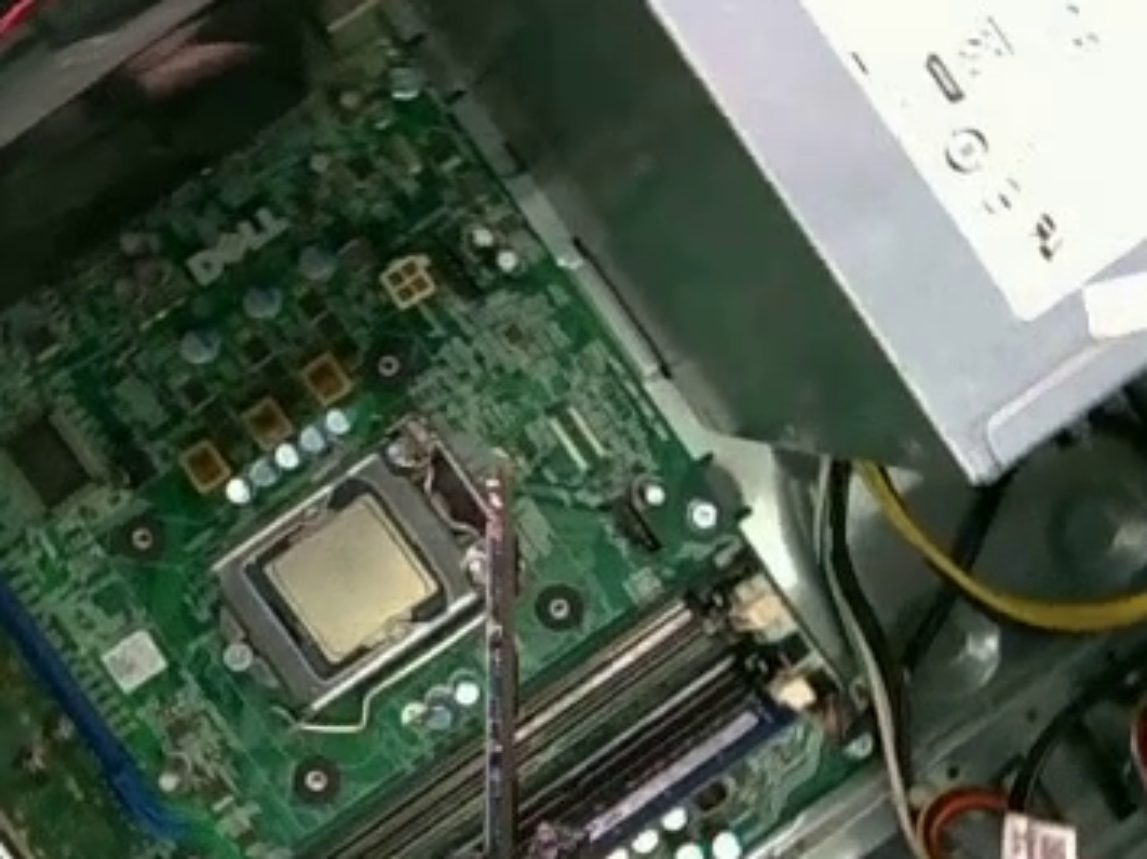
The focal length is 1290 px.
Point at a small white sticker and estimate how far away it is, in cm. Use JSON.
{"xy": [1125, 306], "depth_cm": 18.5}
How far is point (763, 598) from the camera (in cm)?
31.0
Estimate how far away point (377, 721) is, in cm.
32.6
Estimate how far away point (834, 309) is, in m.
0.193
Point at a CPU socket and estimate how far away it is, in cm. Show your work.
Location: (354, 585)
Edges: (259, 653), (450, 518)
Size in pixels = √((450 − 259)² + (653 − 518)²) = 234 px
Actual size ≈ 5.8 cm
Distance = focal length × actual size / size in pixels = 1290 × 5.8 / 234 = 32.0 cm
